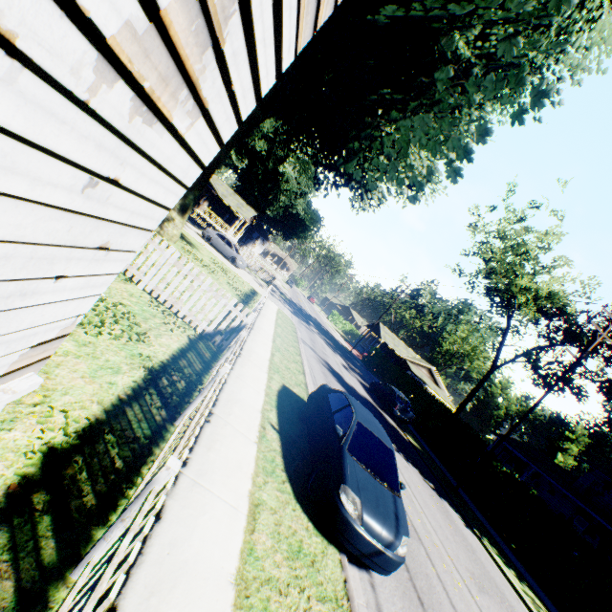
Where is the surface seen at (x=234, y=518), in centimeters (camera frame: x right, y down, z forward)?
(-97, 291, 418)

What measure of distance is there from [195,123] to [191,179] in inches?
23.2

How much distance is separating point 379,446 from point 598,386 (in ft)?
85.8

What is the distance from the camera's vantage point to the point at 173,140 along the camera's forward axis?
1896mm

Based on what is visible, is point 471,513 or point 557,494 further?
point 557,494

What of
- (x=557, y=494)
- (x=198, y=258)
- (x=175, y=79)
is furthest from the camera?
(x=557, y=494)

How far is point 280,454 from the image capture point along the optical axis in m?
6.42

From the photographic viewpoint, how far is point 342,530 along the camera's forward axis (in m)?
5.06

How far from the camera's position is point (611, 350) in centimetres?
2441

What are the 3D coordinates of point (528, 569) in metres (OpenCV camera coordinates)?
(10.01, 11.86, 13.78)

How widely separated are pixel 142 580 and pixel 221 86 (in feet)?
13.6

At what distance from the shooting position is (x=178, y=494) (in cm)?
386

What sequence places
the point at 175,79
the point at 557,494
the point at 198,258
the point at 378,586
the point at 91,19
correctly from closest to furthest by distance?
1. the point at 91,19
2. the point at 175,79
3. the point at 378,586
4. the point at 198,258
5. the point at 557,494

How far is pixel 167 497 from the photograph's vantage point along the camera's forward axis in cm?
372

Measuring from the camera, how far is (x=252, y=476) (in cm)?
519

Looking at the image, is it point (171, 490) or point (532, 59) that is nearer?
point (171, 490)

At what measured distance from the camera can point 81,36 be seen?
40.7 inches

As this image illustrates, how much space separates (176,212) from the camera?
55.0 feet

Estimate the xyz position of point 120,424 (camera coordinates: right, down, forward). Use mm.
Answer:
(-2581, 1639, 4246)

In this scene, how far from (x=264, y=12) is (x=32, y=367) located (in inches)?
121

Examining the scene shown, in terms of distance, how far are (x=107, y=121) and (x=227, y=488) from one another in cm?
476

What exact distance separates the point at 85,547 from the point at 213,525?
4.79 feet

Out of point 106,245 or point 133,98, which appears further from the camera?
point 106,245
